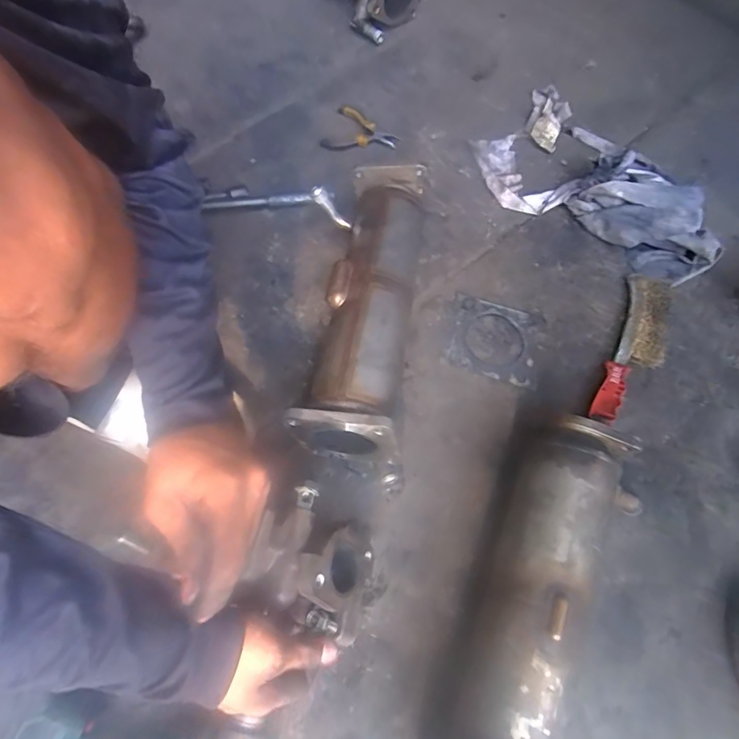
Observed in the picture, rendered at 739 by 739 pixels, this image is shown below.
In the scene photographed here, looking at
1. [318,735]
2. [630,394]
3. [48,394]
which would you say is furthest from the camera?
[630,394]

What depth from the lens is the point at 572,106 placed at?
0.693 m

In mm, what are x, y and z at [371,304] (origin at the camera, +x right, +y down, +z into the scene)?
(2, -69, 464)

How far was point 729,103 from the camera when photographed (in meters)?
0.688

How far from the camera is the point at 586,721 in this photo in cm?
43.4

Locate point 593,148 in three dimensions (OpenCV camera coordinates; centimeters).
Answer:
(33.3, -33.2, 67.1)

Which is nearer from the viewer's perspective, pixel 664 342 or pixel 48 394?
pixel 48 394

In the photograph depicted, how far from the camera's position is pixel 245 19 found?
76.8cm

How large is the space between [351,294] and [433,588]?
31.2cm

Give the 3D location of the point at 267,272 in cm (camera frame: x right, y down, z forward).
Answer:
(-13.9, -13.2, 60.1)

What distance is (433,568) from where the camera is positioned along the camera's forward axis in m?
0.481

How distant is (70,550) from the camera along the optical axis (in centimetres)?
30.7

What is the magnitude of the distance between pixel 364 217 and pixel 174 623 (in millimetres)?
438

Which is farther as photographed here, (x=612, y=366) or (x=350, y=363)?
(x=612, y=366)

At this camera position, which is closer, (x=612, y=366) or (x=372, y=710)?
(x=372, y=710)

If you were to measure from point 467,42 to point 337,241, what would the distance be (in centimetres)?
44.8

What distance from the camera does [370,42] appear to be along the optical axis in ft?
2.398

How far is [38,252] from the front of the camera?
15.4 centimetres

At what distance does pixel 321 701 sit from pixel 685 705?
33.4 centimetres

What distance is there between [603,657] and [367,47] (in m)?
0.892

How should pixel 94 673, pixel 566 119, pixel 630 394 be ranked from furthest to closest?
pixel 566 119 → pixel 630 394 → pixel 94 673

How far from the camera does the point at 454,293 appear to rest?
593mm

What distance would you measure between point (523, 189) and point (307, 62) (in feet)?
1.388
